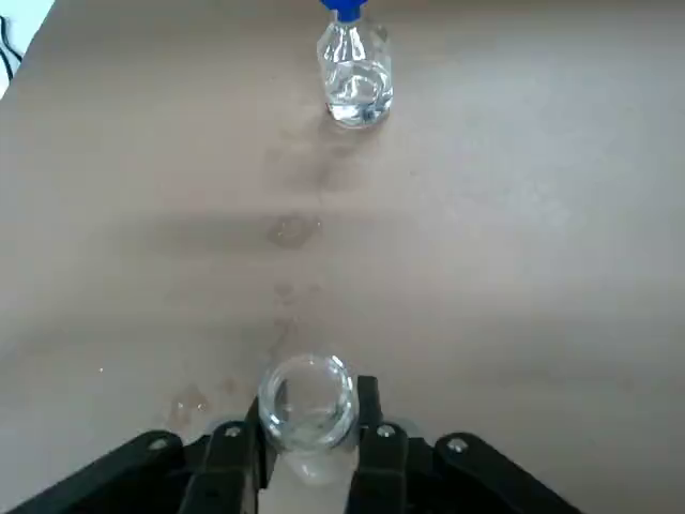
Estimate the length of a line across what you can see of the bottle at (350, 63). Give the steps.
True size: about 5.6 cm
Edge pixels: (319, 66), (391, 61)
Apparent size = sqrt((391 - 319)^2 + (66 - 61)^2) = 72 px
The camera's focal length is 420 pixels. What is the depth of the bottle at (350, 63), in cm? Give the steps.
Depth = focal length * true size / apparent size = 420 * 5.6 / 72 = 32.7 cm
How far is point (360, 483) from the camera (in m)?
0.08
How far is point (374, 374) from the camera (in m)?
0.26
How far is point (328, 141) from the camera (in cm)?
35.3
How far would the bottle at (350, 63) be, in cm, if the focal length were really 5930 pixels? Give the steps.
Depth = focal length * true size / apparent size = 5930 * 5.6 / 72 = 461.2 cm
